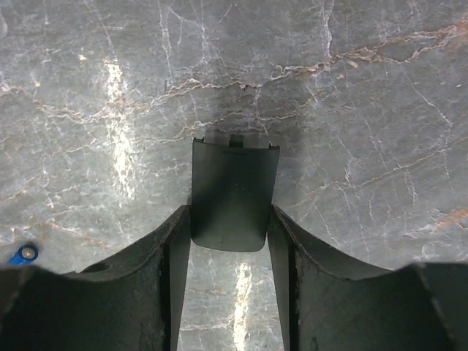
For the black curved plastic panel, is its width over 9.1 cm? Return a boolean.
false
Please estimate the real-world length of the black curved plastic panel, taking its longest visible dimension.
The span of the black curved plastic panel along its longest direction is 5.8 cm.
